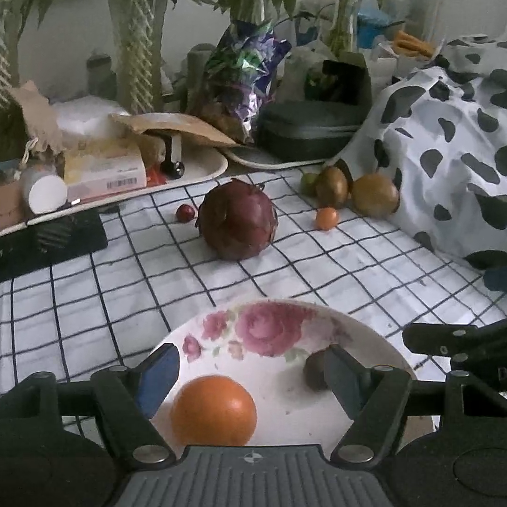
Is the black wallet closest to the right or left edge of the photo? Format: JSON
Answer:
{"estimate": "left"}
If a torch held at the camera lights two identical objects, which ends up lit more strongly, the small dark fruit at <313, 371> or the tiny red fruit at <186, 213>? Format: JSON
Answer:
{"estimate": "the small dark fruit"}
If the image were mirrored left to right before planning, on which side, right or left, would the black wallet appear? Format: JSON
Answer:
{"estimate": "right"}
From the camera's view, does putting your hand on the right side of the large dark red fruit at <239, 222> and pushing move the large dark red fruit at <239, 222> toward the small orange fruit at <326, 218>? Format: JSON
Answer:
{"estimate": "no"}
With a gradient filter shading the upper part of the frame, which of the tiny red fruit at <186, 213> or the small dark fruit at <313, 371> receives heavier shading? Format: JSON
Answer:
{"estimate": "the tiny red fruit"}
If a strip of tape covers one side edge of the picture far enough to hide the tiny red fruit at <186, 213> but not the small orange fruit at <326, 218>, which edge is it on: right or left? Format: JSON
Answer:
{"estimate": "left"}
